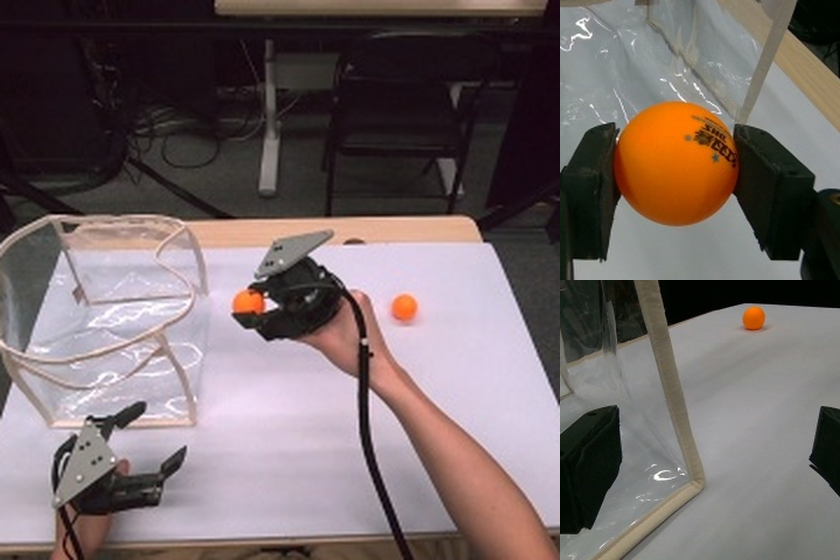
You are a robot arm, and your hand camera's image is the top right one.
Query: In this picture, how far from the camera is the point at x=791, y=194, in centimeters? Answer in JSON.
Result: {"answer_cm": 7.6}
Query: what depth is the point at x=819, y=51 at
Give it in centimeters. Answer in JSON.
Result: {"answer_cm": 155.8}
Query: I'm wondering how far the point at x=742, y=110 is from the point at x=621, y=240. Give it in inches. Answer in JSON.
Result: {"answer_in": 7.0}
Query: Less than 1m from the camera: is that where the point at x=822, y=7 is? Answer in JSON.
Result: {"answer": false}
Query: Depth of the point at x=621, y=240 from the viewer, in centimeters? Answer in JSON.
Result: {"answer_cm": 25.4}
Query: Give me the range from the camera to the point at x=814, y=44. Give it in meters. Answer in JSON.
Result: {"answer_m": 1.580}
